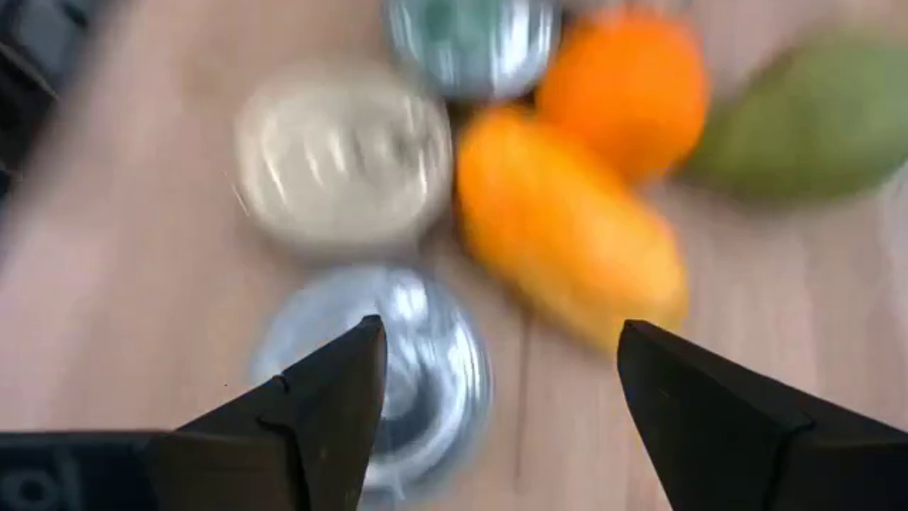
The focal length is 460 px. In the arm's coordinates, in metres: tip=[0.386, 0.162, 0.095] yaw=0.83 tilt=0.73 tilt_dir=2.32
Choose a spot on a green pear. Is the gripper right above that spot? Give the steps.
Green pear: at (805, 141)
Where the gripper would land: (474, 369)
Error right in the image ~ 0.139 m
Error up in the image ~ 0.093 m
Image right, in the arm's axes = (cos(yaw), sin(yaw)) = (cos(0.83), sin(0.83)) = (0.675, 0.738)
Image up, in the arm's axes = (-sin(yaw), cos(yaw)) = (-0.738, 0.675)
Move = error right * image right + error up * image up = 0.139 * (0.675, 0.738) + 0.093 * (-0.738, 0.675) = (0.025, 0.165) m
Goal = tip + move = (0.386, 0.162) + (0.025, 0.165) = (0.411, 0.327) m
Length of the move = sqrt(0.025**2 + 0.165**2) = 0.167 m
Lined up (within 0.02 m)? 0.167 >= 0.02, so no
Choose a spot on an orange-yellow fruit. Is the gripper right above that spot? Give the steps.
Orange-yellow fruit: at (562, 233)
Where the gripper would land: (474, 369)
Error right in the image ~ 0.030 m
Error up in the image ~ 0.047 m
Image right, in the arm's axes = (cos(yaw), sin(yaw)) = (cos(0.83), sin(0.83)) = (0.675, 0.738)
Image up, in the arm's axes = (-sin(yaw), cos(yaw)) = (-0.738, 0.675)
Move = error right * image right + error up * image up = 0.030 * (0.675, 0.738) + 0.047 * (-0.738, 0.675) = (-0.014, 0.054) m
Goal = tip + move = (0.386, 0.162) + (-0.014, 0.054) = (0.372, 0.216) m
Length of the move = sqrt((-0.014)**2 + 0.054**2) = 0.056 m
Lined up (within 0.02 m)? 0.056 >= 0.02, so no
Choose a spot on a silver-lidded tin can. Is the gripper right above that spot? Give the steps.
Silver-lidded tin can: at (436, 406)
Where the gripper would land: (474, 369)
Error right in the image ~ -0.014 m
Error up in the image ~ -0.013 m
Image right, in the arm's axes = (cos(yaw), sin(yaw)) = (cos(0.83), sin(0.83)) = (0.675, 0.738)
Image up, in the arm's axes = (-sin(yaw), cos(yaw)) = (-0.738, 0.675)
Move = error right * image right + error up * image up = -0.014 * (0.675, 0.738) + (-0.013) * (-0.738, 0.675) = (0.000, -0.019) m
Goal = tip + move = (0.386, 0.162) + (0.000, -0.019) = (0.386, 0.143) m
Length of the move = sqrt(0.000**2 + (-0.019)**2) = 0.019 m
Lined up (within 0.02 m)? 0.019 < 0.02, so yes
